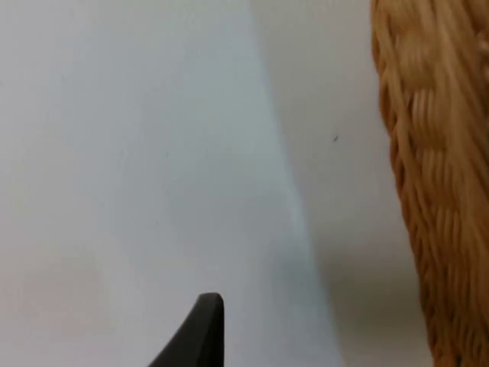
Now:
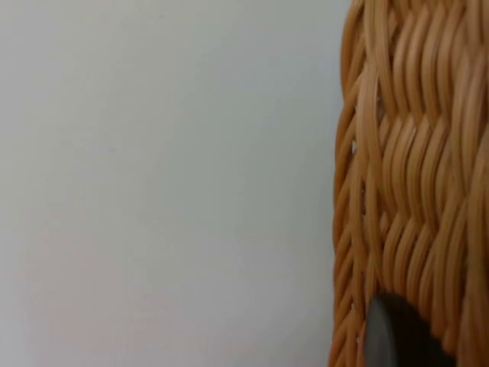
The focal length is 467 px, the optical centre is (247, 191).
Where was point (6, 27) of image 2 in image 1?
out of view
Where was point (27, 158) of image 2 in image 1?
out of view
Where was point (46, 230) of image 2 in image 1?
out of view
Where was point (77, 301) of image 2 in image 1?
out of view
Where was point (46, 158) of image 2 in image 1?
out of view
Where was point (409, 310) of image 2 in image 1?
on the gripper
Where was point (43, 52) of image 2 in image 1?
out of view
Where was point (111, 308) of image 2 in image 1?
out of view
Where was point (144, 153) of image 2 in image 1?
out of view
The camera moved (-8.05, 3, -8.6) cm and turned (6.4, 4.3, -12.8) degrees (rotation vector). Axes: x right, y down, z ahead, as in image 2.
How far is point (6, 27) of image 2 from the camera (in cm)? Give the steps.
Match in image 1: out of view, so can't triangulate
Estimated depth ~ 17.9 cm
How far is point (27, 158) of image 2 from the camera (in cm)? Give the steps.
Match in image 1: out of view, so can't triangulate
Estimated depth ~ 18.8 cm
